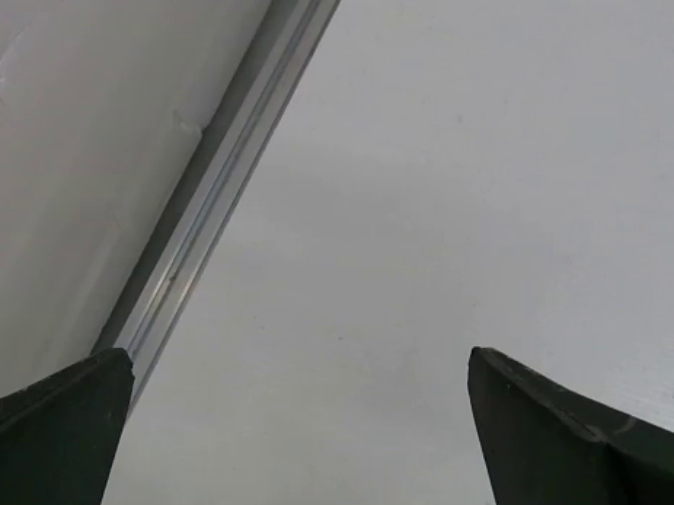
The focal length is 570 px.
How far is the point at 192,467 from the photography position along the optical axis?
0.27m

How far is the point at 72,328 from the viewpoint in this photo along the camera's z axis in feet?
1.17

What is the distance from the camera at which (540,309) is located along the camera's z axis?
0.27m

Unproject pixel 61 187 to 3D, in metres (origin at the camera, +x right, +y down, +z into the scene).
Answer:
(-0.158, -0.037, 0.325)

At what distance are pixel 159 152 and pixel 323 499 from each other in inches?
10.35

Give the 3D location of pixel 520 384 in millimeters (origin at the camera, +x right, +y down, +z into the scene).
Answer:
(36, 26, 112)

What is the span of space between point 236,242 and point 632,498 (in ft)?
0.88

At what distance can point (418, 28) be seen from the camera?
0.36 metres

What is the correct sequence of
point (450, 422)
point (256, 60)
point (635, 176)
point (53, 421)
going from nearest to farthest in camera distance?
point (53, 421) → point (450, 422) → point (635, 176) → point (256, 60)

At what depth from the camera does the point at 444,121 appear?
1.058 ft

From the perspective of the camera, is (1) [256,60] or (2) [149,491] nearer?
(2) [149,491]

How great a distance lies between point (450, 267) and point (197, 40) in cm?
25.3

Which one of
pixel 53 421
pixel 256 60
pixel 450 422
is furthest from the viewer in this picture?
pixel 256 60

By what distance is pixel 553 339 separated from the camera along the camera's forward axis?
261mm

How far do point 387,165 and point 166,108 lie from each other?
17.2 cm

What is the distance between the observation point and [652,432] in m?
0.09

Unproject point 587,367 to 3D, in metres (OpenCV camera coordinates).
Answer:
(0.111, 0.051, 0.253)

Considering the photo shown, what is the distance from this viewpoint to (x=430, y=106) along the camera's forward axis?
0.33 meters

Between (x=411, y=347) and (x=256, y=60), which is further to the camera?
(x=256, y=60)

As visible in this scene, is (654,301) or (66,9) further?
(66,9)

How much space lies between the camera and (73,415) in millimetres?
114

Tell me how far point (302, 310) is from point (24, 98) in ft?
0.58

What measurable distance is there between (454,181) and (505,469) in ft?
0.67
